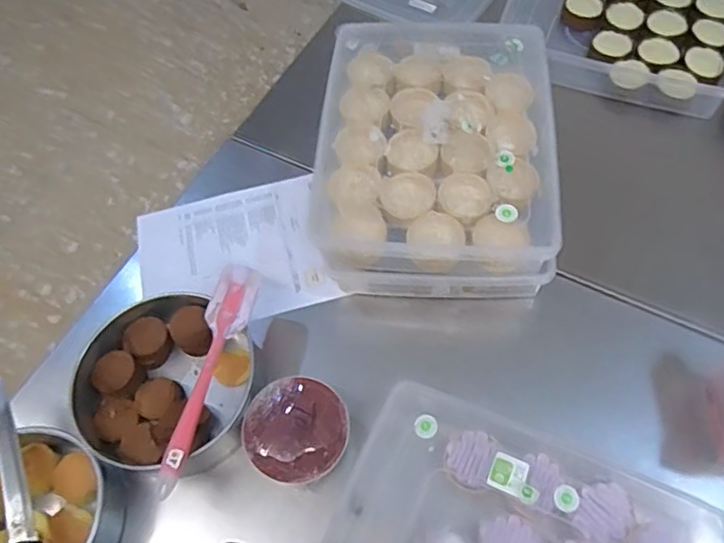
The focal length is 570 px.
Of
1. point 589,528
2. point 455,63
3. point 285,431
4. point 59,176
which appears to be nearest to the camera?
point 589,528

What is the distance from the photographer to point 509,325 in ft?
2.461

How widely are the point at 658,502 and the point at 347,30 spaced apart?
684 mm

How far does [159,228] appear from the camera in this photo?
823mm

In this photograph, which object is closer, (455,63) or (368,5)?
(455,63)

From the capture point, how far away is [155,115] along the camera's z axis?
197.1 cm

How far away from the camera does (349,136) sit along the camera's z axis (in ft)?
2.502

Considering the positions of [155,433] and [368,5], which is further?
[368,5]

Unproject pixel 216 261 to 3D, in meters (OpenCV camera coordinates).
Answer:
(-0.197, -0.014, 0.797)

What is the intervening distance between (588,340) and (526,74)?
359 mm

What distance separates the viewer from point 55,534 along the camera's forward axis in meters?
0.630

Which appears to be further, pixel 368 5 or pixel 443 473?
pixel 368 5

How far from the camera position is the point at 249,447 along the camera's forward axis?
0.631 meters

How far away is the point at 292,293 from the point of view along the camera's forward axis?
0.767 m

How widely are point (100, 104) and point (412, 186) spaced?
64.12 inches

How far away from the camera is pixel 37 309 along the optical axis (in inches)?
65.91

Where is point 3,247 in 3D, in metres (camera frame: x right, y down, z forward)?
(-1.054, -0.070, 1.759)

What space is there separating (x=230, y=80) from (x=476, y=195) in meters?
1.528

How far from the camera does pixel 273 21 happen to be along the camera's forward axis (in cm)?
212.0

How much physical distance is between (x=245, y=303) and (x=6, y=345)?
129.1 cm

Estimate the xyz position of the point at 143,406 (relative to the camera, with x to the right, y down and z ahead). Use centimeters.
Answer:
(-25.6, 15.9, 69.2)

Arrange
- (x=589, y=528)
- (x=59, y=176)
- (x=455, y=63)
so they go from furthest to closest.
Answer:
1. (x=59, y=176)
2. (x=455, y=63)
3. (x=589, y=528)

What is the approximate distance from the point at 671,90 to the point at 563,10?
235 mm
